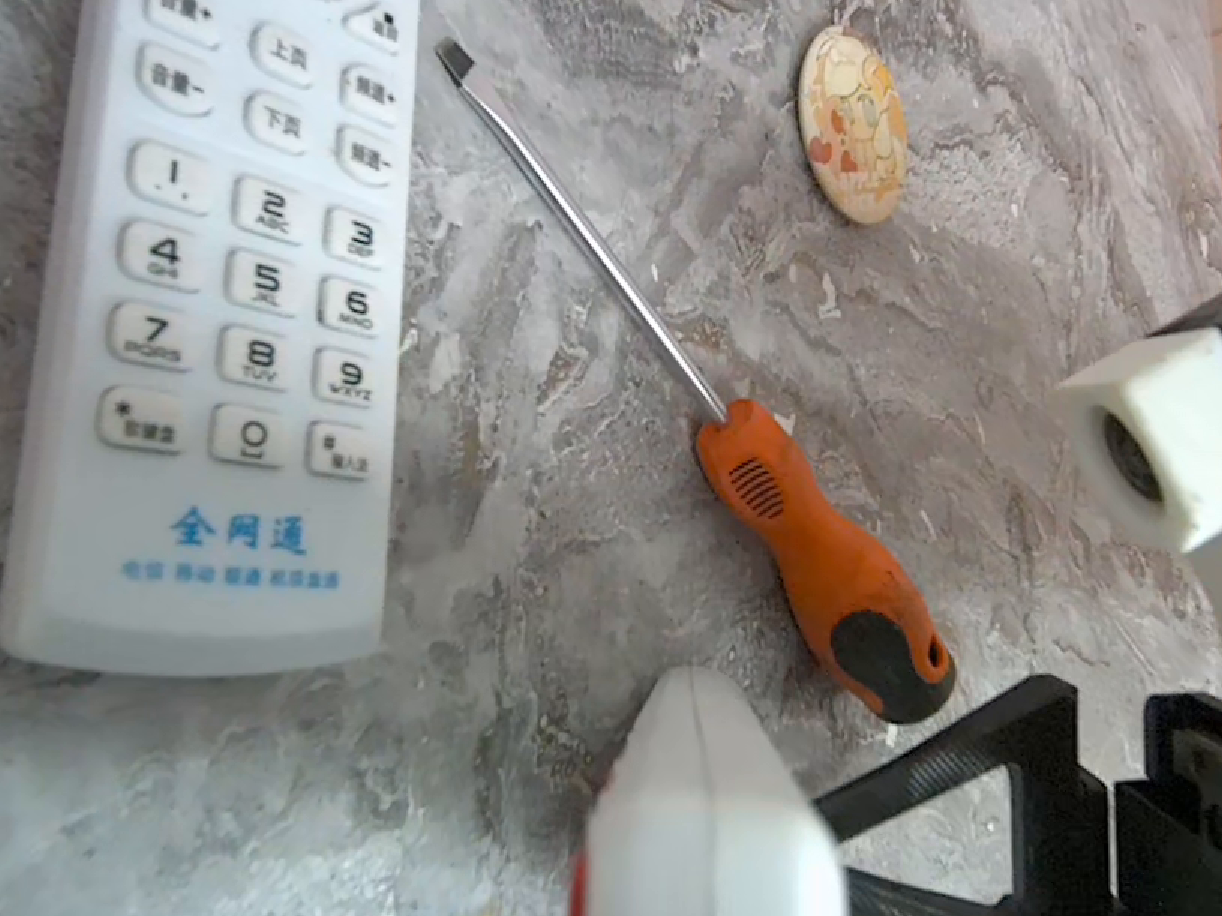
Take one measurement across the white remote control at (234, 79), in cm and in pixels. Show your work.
True size ≈ 4.7 cm
Edges: (76, 60), (410, 101)
Size in pixels = √((410 - 76)² + (101 - 60)²) = 337 px
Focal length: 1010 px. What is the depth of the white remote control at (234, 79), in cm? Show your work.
Distance = focal length · true size / size in pixels = 1010 · 4.7 / 337 = 14.1 cm
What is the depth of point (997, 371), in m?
0.391
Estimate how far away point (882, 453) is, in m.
0.317
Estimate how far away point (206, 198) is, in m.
0.140
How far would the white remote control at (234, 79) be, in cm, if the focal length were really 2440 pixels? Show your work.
Distance = focal length · true size / size in pixels = 2440 · 4.7 / 337 = 34.0 cm
